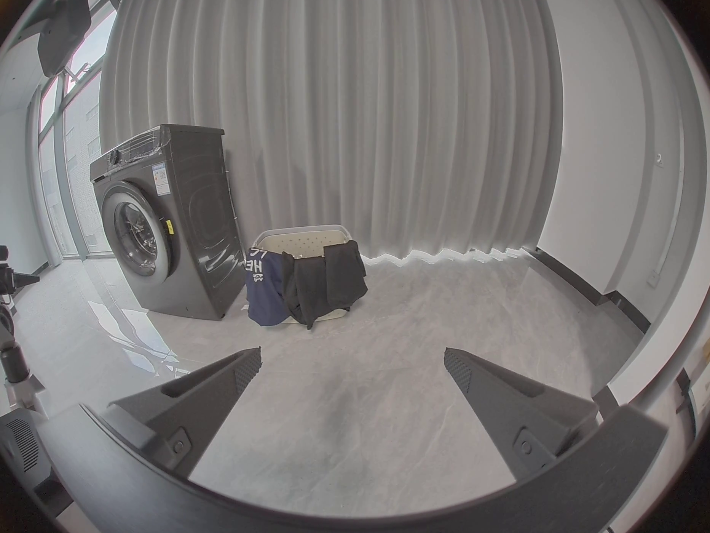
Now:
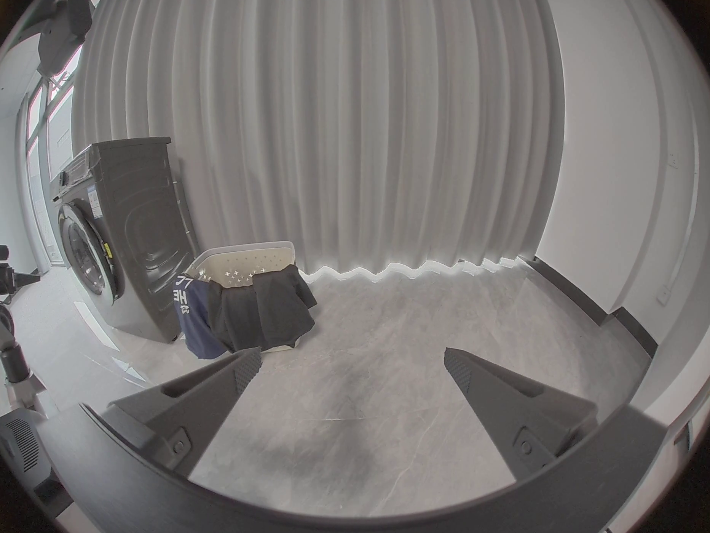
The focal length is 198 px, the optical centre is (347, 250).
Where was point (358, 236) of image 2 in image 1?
[387, 225]
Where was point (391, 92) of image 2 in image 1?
[420, 104]
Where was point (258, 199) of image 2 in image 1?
[301, 190]
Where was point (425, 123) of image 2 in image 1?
[445, 131]
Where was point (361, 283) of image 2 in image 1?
[389, 267]
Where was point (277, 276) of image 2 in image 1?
[344, 248]
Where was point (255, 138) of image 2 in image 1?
[303, 136]
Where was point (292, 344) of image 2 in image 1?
[348, 308]
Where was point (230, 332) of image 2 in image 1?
[299, 296]
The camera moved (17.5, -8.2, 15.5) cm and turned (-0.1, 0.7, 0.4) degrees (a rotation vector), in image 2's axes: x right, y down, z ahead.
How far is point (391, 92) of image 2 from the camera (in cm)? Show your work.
In image 1: (420, 104)
Lens distortion: too large to triangulate
Estimated depth ≈ 71.2 cm
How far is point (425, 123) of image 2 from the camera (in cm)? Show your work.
In image 1: (445, 131)
Lens distortion: too large to triangulate
Estimated depth ≈ 81.3 cm
